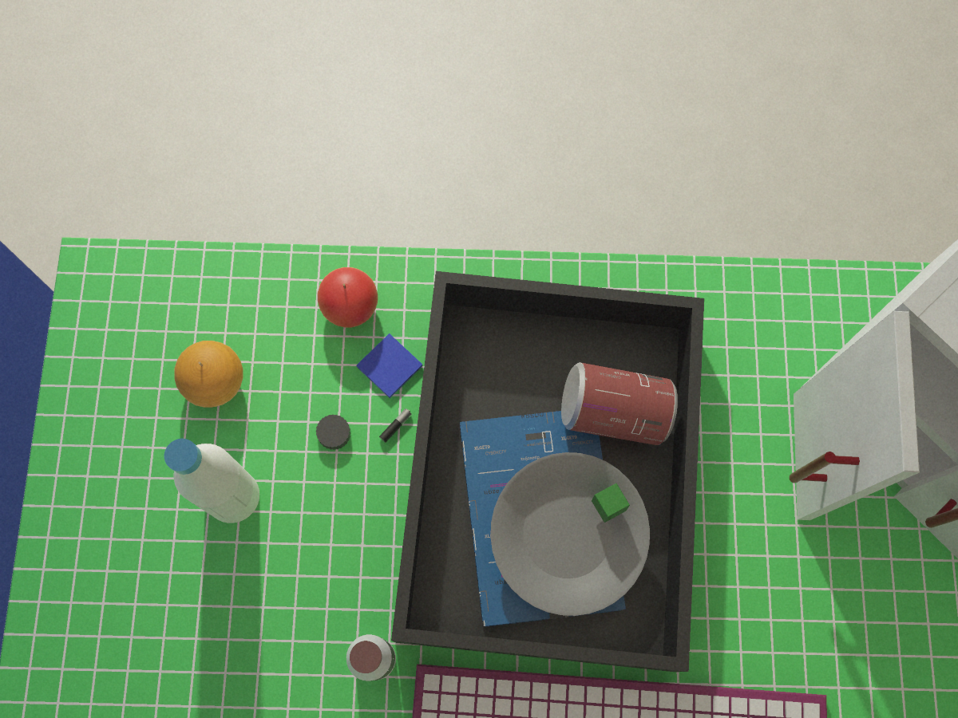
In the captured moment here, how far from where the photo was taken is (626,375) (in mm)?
1139

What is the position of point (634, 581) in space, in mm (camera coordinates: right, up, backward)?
(164, -234, -1118)

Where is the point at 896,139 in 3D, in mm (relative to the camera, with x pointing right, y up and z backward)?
(838, 441, -2126)

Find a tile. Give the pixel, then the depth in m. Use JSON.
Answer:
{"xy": [389, 365], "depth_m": 1.217}

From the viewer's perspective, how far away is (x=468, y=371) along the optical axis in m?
1.222

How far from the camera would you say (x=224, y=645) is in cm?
113.3

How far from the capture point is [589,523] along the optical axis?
1142 millimetres

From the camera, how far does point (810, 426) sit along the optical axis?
45.41 inches

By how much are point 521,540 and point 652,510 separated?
15.8 cm

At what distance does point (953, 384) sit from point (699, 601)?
0.348m

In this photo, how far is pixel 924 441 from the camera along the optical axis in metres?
1.194

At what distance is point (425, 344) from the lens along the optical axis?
123.3cm

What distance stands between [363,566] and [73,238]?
20.60 inches

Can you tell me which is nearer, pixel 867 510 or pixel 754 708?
pixel 754 708

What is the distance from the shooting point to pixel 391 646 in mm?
1115

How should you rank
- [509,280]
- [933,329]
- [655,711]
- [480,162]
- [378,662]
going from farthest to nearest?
1. [480,162]
2. [509,280]
3. [655,711]
4. [378,662]
5. [933,329]

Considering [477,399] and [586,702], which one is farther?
[477,399]

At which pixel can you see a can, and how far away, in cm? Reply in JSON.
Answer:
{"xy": [619, 404], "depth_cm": 111.9}

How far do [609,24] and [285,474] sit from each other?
1.383m
